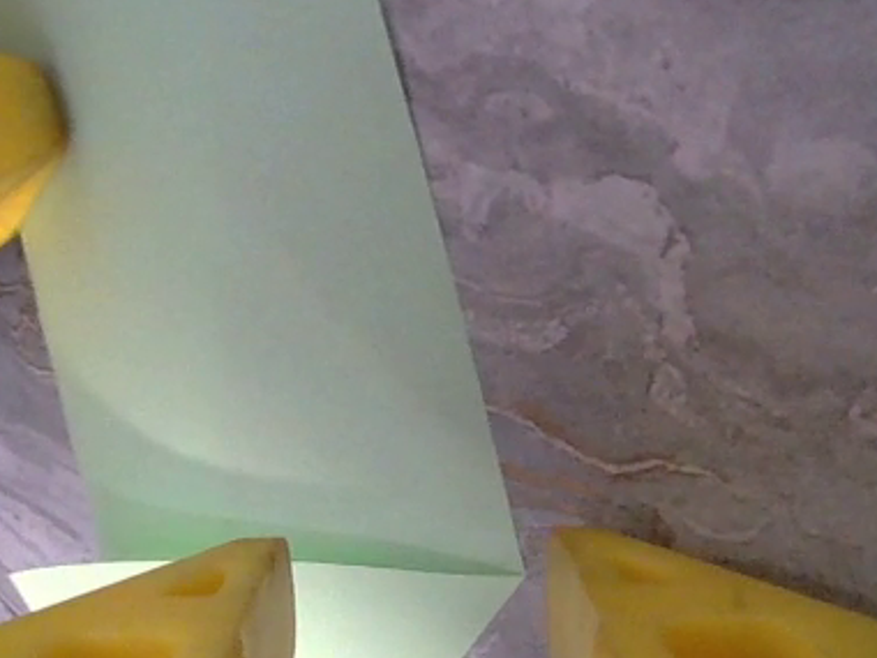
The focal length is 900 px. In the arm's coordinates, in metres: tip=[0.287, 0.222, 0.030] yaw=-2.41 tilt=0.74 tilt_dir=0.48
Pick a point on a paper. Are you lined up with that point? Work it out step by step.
Paper: at (252, 319)
Where the gripper would land, going straight down: (507, 512)
Error right in the image: about -0.043 m
Error up in the image: about 0.014 m
Image right, in the arm's axes = (cos(yaw), sin(yaw)) = (cos(-2.41), sin(-2.41)) = (-0.744, -0.668)
Image up, in the arm's axes = (-sin(yaw), cos(yaw)) = (0.668, -0.744)
Move = error right * image right + error up * image up = -0.043 * (-0.744, -0.668) + 0.014 * (0.668, -0.744) = (0.041, 0.018) m
Target = tip + move = (0.287, 0.222) + (0.041, 0.018) = (0.328, 0.240) m
Distance to move = sqrt(0.041^2 + 0.018^2) = 0.045 m
Lined up (within 0.02 m)? 0.045 >= 0.02, so no
